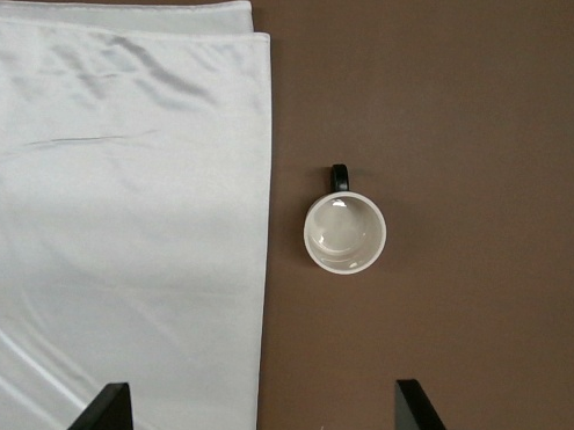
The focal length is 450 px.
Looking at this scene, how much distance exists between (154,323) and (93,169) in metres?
0.222

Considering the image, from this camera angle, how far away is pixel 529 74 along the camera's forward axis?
1.879ft

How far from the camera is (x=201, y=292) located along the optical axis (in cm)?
60.7

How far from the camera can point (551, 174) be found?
1.918 feet

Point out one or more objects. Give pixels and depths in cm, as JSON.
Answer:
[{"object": "mug", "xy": [346, 233], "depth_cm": 59.5}]

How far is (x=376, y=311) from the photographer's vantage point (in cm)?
60.7

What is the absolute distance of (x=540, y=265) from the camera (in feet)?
1.957

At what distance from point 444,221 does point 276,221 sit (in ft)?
0.734

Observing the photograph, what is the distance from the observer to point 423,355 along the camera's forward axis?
612 mm

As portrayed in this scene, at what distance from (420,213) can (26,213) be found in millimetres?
525

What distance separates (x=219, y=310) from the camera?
0.609 metres

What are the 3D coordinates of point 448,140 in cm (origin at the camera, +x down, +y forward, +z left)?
(-9.7, 58.3, -21.0)

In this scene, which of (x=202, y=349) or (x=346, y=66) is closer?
(x=346, y=66)

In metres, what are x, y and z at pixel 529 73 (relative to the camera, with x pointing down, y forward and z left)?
(-0.182, 0.573, -0.312)

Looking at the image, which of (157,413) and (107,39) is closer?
(107,39)

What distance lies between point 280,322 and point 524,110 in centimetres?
42.7

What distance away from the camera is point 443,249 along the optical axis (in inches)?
23.51
